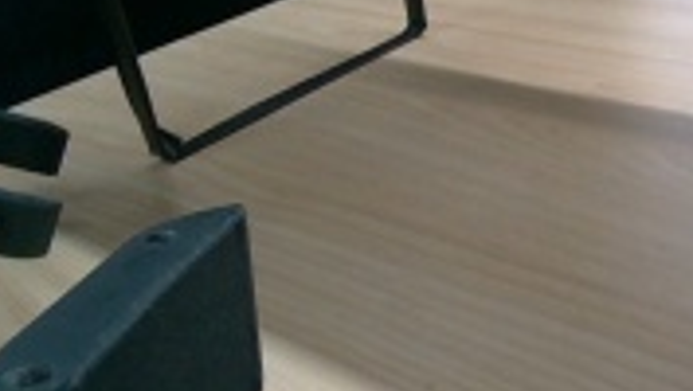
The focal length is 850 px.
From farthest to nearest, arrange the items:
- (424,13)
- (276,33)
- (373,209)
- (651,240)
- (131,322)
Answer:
(276,33) → (424,13) → (373,209) → (651,240) → (131,322)

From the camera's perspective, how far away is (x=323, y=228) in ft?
1.22

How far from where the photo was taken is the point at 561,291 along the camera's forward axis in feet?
0.98

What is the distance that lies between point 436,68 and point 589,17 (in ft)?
0.38

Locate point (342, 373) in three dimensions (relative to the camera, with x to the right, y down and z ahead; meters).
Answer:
(0.000, 0.059, 0.289)

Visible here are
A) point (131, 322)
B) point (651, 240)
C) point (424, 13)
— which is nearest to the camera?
point (131, 322)

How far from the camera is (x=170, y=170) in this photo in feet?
1.50

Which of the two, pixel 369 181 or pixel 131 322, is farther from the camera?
pixel 369 181

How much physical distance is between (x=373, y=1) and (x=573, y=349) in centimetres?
43.2

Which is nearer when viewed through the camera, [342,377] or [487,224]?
[342,377]

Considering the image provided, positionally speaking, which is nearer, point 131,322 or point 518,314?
point 131,322

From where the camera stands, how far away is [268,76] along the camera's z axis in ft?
1.81

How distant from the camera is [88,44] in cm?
138.2

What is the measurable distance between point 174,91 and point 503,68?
0.20 metres

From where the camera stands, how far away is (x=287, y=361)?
30.1cm

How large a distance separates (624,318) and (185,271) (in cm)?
22.4

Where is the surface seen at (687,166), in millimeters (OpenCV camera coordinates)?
(149, -13, 353)

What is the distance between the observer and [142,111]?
0.45 meters

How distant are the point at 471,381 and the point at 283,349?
0.235 feet

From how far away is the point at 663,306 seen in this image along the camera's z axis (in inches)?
10.93

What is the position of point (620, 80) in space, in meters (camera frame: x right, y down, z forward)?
(0.148, -0.063, 0.444)

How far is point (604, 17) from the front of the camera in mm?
533

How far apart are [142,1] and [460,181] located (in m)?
1.14
